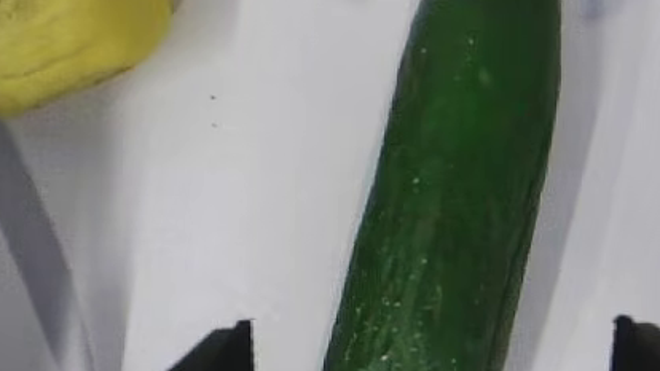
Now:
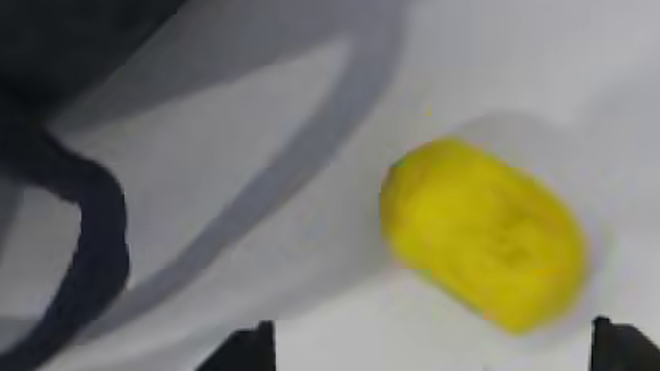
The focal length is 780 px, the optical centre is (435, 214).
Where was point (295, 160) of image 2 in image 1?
out of view
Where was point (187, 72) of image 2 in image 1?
out of view
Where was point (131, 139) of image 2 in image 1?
out of view
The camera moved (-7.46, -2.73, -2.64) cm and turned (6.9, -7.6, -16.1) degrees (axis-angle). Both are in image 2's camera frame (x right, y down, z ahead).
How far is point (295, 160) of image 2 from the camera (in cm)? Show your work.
Match in image 1: out of view, so can't triangulate
Depth ≈ 29.0 cm
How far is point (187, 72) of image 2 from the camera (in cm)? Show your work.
Match in image 1: out of view, so can't triangulate
Depth ≈ 30.3 cm
